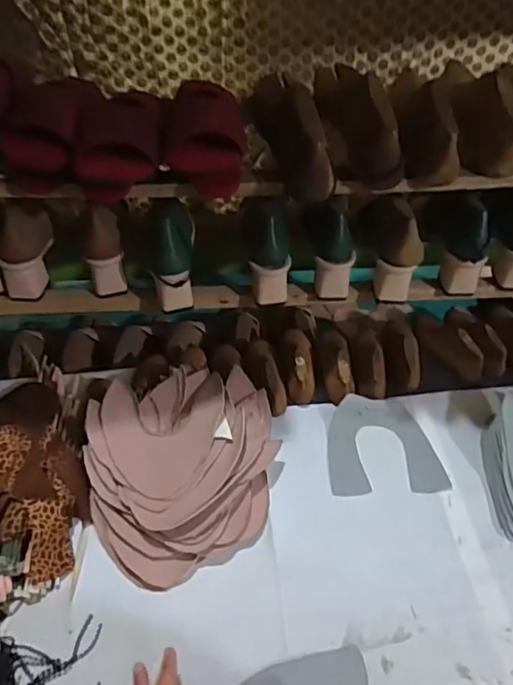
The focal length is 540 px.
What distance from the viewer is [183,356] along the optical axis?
33.23 inches

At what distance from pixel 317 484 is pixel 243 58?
0.663 metres

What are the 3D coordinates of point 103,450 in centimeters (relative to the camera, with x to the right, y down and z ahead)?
(-19.2, 13.5, 68.3)

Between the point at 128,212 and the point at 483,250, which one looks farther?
the point at 128,212

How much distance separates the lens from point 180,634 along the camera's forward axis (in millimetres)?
594

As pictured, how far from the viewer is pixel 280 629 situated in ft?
1.946

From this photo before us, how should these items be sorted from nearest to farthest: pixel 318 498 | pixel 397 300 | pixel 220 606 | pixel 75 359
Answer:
pixel 220 606 < pixel 318 498 < pixel 397 300 < pixel 75 359

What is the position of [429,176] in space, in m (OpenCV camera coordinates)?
(0.202, -0.194, 0.637)

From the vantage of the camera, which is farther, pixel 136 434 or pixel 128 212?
pixel 128 212

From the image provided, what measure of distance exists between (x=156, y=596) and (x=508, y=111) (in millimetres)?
679

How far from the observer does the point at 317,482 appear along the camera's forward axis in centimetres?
71.2

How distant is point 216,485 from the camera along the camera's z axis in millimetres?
650

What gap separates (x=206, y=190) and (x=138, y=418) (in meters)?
0.304

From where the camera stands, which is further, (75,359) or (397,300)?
(75,359)

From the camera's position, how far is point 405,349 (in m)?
0.796

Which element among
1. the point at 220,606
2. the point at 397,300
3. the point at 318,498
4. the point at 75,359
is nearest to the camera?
the point at 220,606

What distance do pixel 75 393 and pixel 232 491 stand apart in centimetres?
28.1

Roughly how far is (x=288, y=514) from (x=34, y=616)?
309 millimetres

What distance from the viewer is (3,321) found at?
3.656 ft

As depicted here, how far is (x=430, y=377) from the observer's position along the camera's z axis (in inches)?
33.38

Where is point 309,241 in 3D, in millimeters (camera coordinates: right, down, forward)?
(74, -142, 759)

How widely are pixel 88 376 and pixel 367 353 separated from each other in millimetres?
426

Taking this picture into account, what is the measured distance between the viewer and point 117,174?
1.940 feet
